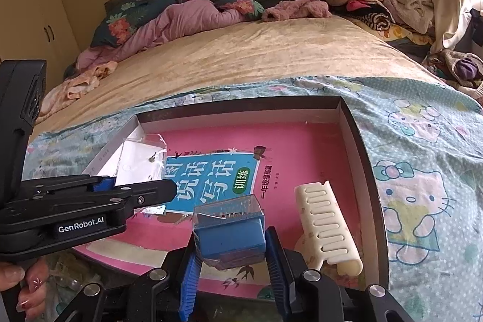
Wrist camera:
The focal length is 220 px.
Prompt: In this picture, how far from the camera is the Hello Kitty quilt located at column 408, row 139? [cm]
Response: 20.5 cm.

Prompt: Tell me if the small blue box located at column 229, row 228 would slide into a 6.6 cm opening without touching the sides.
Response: Yep.

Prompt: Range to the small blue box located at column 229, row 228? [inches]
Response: 3.9 in.

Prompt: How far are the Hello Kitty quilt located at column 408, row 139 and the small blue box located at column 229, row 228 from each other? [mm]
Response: 247 mm.

